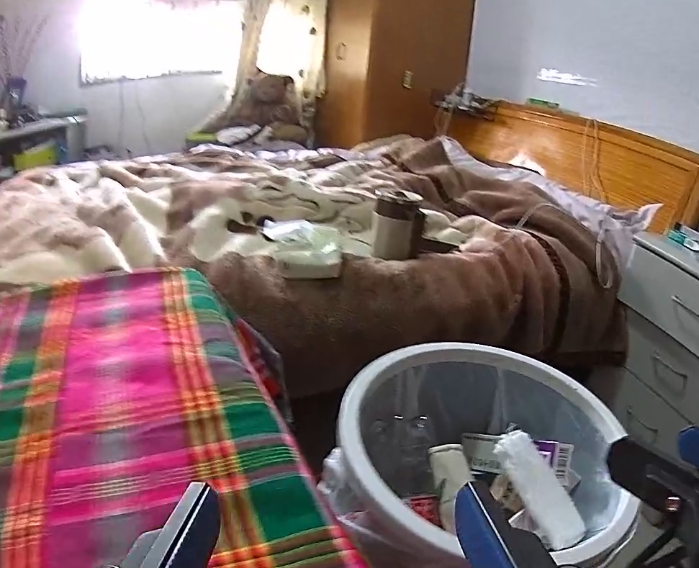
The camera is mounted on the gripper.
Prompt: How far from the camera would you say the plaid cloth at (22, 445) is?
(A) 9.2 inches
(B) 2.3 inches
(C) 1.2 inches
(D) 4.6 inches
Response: (A) 9.2 inches

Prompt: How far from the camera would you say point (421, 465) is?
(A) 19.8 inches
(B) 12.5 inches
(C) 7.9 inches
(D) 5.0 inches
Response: (B) 12.5 inches

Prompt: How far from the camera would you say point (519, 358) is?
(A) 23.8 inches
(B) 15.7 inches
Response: (B) 15.7 inches

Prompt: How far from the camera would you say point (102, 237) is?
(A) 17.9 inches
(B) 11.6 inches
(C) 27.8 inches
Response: (C) 27.8 inches

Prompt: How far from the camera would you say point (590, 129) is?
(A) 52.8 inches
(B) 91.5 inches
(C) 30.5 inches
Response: (A) 52.8 inches

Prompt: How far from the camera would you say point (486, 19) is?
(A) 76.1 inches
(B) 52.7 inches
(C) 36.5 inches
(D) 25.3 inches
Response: (A) 76.1 inches

